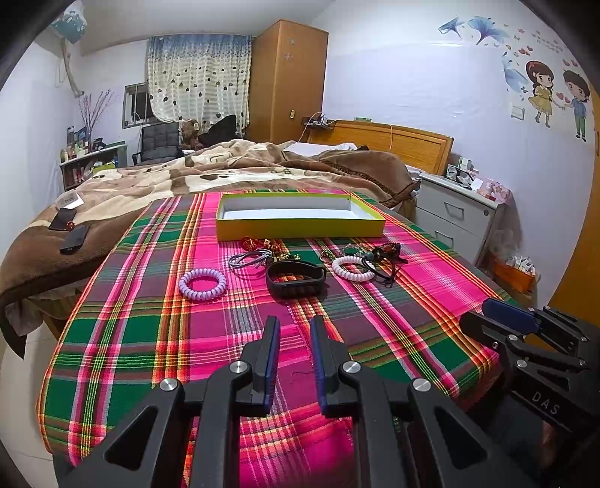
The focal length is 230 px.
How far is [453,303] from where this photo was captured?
0.790 ft

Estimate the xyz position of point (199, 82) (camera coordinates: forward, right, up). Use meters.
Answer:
(1.878, -1.137, 2.087)

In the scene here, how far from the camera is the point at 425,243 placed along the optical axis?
395 mm

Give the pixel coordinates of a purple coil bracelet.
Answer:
[203, 284]

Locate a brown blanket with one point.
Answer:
(224,173)

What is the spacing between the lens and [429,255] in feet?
1.158

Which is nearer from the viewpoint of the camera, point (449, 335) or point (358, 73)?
point (449, 335)

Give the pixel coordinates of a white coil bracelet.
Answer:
[353,268]

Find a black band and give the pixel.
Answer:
(295,277)

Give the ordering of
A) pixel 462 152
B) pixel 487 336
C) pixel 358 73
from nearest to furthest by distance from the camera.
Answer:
pixel 487 336 → pixel 462 152 → pixel 358 73

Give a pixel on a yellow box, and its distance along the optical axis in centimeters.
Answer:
(300,226), 34.7 centimeters

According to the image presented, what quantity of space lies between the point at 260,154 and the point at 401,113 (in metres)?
1.078

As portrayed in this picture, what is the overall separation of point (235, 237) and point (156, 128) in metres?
2.572

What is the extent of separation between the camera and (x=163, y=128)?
6.275 feet

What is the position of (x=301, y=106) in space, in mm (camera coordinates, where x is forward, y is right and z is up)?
(1927, 39, 1563)

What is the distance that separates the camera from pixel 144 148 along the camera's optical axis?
1911 mm

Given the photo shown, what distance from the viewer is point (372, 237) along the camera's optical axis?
39.0 centimetres

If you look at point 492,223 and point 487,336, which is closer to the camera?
point 487,336

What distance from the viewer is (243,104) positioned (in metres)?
2.243

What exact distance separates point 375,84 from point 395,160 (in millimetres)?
1072

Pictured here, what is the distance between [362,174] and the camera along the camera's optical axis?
41.40 inches

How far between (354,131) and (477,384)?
1.954m
